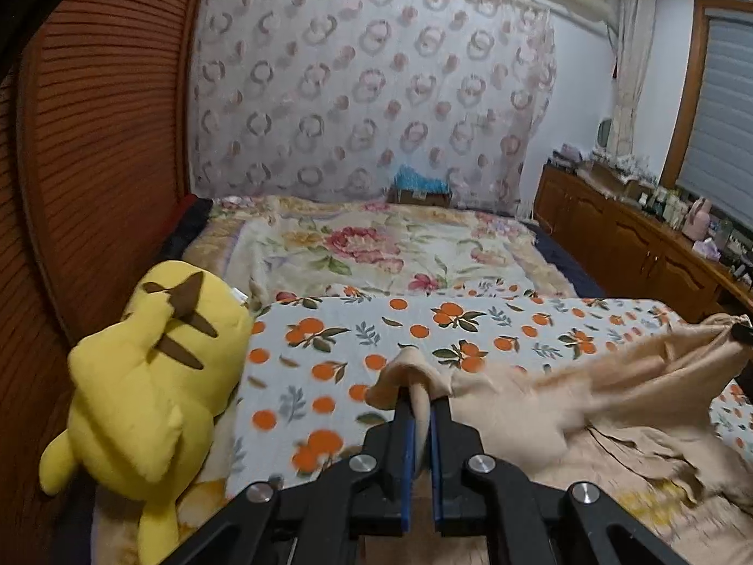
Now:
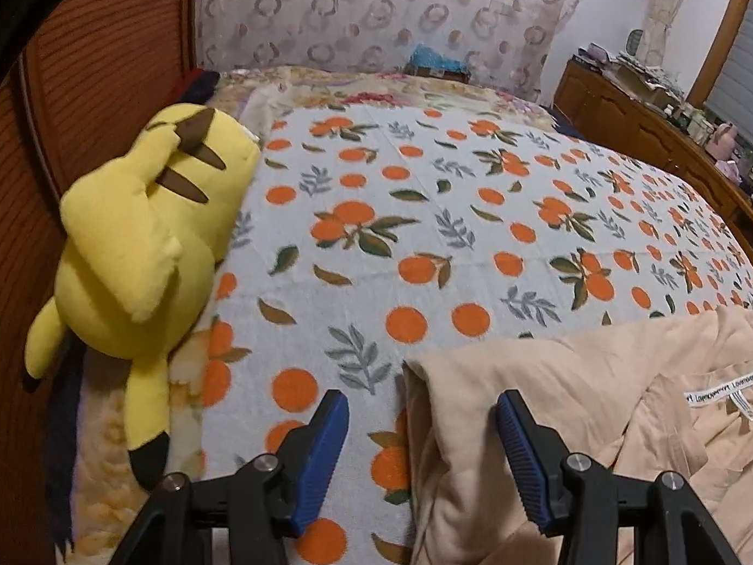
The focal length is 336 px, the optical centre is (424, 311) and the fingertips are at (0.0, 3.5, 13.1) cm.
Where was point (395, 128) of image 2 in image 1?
[362, 330]
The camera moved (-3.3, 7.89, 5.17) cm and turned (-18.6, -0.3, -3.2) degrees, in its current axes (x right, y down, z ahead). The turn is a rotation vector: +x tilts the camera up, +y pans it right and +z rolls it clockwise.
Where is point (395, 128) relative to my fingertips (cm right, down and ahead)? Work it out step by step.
Same point in image 1: (362, 330)
Lens distortion: too large to triangulate
Depth by eye ≈ 28.3 cm
Right of the camera ≈ -2.7 cm
Down from the camera ≈ -17.4 cm
Offset = (right, down, depth) − fingertips = (-2.7, -17.4, 28.3) − (0.0, 3.5, 13.1) = (-2.7, -20.9, 15.2) cm
Between the fingers? no
